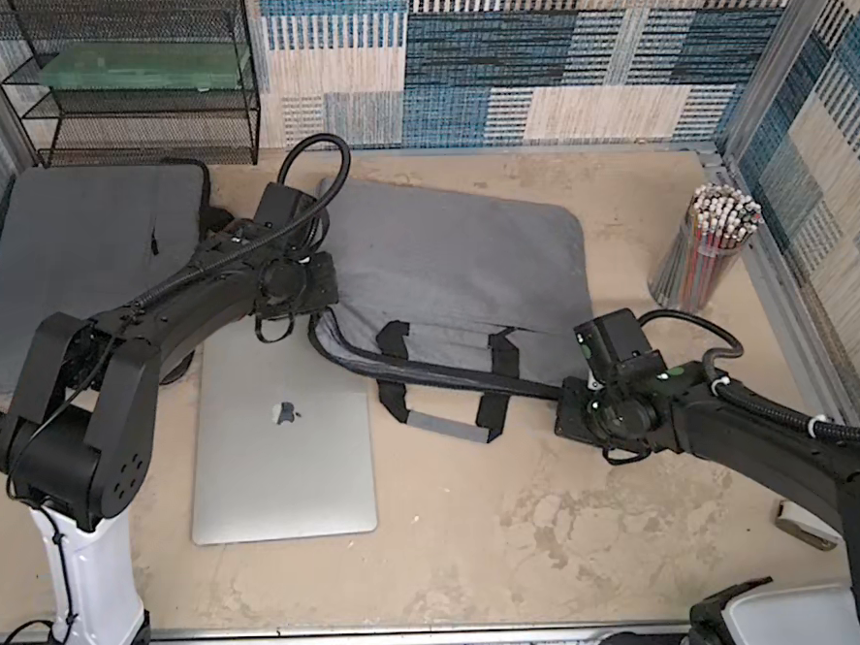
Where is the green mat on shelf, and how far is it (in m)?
(74, 64), 1.007 m
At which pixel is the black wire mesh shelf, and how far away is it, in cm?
(107, 58), 99.7 cm
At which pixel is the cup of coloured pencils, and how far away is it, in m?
(719, 222), 0.902 m
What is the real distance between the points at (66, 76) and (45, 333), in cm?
51.8
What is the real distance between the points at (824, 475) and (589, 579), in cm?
39.5
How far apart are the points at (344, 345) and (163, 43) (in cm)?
52.8
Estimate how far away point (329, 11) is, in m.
1.071
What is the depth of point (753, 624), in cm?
62.3
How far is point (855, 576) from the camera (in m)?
0.470
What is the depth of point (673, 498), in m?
0.877
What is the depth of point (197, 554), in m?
0.848
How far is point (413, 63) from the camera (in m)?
1.146
